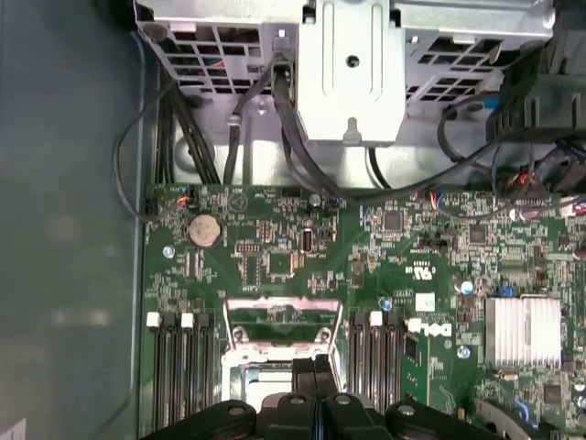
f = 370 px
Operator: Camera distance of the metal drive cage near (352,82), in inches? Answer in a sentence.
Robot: From the lens, the metal drive cage near (352,82) is about 6.3 inches away.
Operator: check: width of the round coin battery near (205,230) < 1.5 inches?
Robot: Yep.
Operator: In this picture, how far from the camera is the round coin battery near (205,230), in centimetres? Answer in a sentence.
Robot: In this image, the depth of the round coin battery near (205,230) is roughly 23.1 centimetres.
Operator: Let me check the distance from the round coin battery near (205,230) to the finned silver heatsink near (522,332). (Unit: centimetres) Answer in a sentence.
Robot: The straight-line distance between the round coin battery near (205,230) and the finned silver heatsink near (522,332) is 21.4 centimetres.
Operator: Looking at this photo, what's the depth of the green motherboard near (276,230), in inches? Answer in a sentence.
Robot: From where the picture was taken, the green motherboard near (276,230) is about 9.4 inches away.
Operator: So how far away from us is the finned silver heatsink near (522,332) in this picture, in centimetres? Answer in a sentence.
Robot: In this image, the depth of the finned silver heatsink near (522,332) is roughly 23.3 centimetres.
